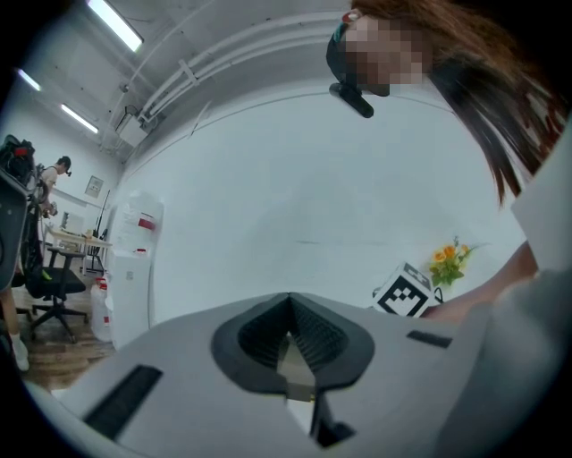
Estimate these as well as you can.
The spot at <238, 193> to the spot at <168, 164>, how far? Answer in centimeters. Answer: about 110.1 centimeters
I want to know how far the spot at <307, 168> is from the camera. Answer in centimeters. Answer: about 57.3 centimeters
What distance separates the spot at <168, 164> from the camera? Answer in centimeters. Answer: about 100.6 centimeters
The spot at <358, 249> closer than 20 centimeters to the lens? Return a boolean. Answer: false
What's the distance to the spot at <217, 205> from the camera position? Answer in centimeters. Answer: about 66.1 centimeters
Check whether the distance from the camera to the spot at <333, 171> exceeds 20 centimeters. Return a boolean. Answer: true
